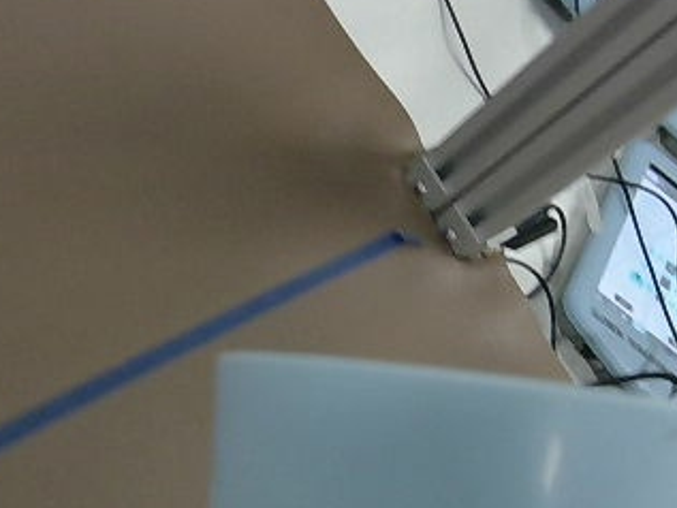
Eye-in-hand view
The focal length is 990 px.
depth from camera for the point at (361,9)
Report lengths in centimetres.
Roughly 78.5 centimetres.

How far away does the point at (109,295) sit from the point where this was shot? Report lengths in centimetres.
Close to 46.3 centimetres.

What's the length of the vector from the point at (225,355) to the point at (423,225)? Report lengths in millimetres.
Around 154 millimetres, point to point.

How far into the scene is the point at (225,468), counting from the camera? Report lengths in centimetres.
About 12.7 centimetres from the camera.

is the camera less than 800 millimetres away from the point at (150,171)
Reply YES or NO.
YES

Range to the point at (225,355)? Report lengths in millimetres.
Roughly 478 millimetres from the viewpoint.

